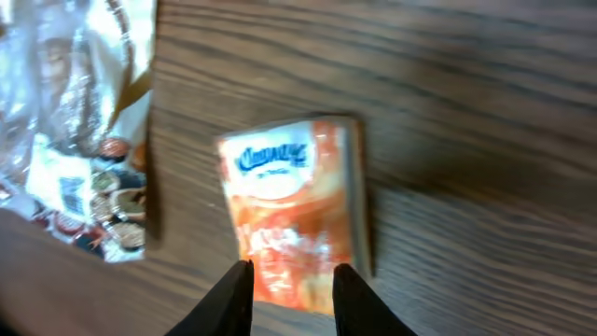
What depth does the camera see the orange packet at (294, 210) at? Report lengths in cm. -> 11.0
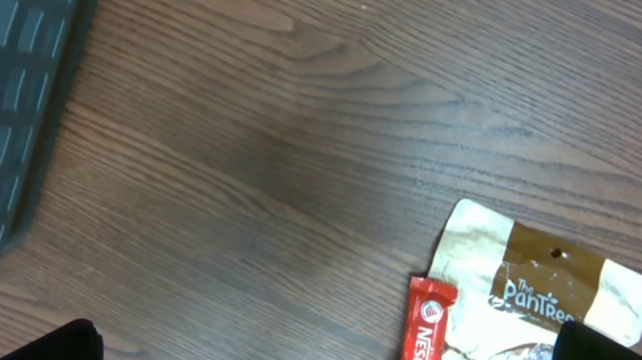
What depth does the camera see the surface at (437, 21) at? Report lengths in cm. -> 30.4
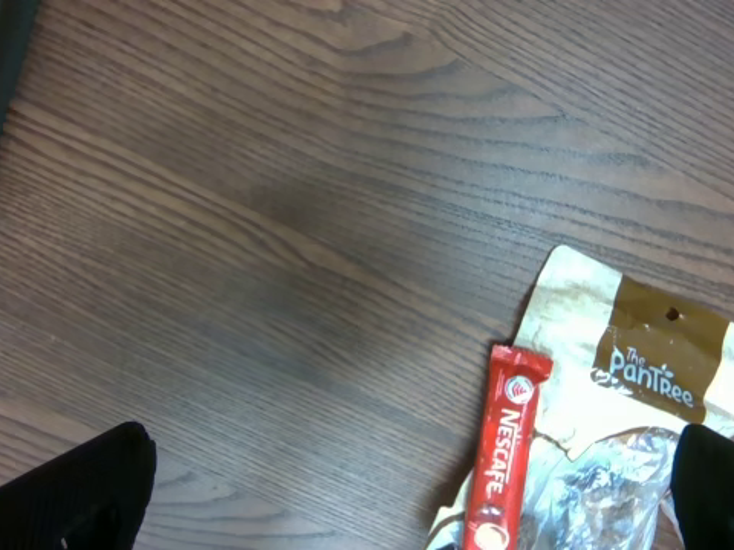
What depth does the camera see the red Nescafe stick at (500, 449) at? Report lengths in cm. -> 26.9
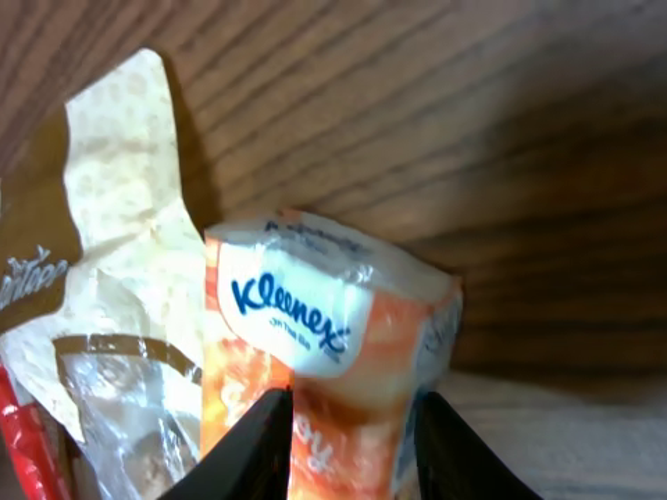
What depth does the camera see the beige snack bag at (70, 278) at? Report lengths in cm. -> 13.3
